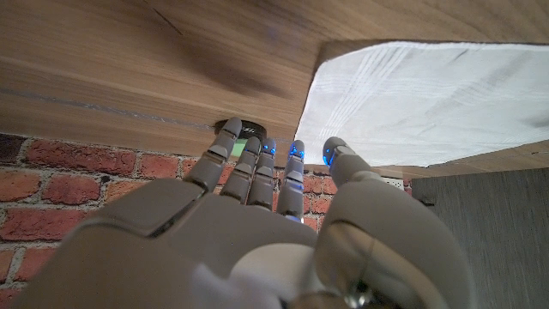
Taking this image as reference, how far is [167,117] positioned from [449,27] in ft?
1.06

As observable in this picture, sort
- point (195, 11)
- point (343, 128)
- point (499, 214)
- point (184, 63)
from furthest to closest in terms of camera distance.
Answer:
1. point (499, 214)
2. point (343, 128)
3. point (184, 63)
4. point (195, 11)

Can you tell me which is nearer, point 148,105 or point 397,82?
point 397,82

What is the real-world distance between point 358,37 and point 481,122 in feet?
0.84

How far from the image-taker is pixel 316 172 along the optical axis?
28.50 inches

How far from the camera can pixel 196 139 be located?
0.39 meters

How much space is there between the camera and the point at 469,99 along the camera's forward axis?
0.692 feet

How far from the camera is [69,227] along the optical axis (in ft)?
1.36

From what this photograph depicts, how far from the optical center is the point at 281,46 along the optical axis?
5.87 inches

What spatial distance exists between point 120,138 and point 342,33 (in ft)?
1.52

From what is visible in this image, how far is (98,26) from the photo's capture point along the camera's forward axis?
0.14 meters

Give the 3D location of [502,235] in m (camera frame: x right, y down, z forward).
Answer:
(1.495, 0.458, 1.272)

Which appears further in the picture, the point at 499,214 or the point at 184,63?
the point at 499,214

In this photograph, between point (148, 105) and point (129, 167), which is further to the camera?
point (129, 167)

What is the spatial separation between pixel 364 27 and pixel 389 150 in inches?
13.58

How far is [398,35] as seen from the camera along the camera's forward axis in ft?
0.45

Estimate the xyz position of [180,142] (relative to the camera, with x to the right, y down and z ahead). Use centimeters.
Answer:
(-21.1, -3.8, 41.4)

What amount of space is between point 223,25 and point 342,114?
0.581 feet

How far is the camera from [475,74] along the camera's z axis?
17.1cm

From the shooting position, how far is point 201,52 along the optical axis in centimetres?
15.8

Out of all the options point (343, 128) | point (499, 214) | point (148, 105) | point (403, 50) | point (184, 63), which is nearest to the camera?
point (403, 50)

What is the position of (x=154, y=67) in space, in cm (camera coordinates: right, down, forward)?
(-11.5, -8.1, 17.8)

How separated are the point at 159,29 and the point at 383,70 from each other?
184 millimetres
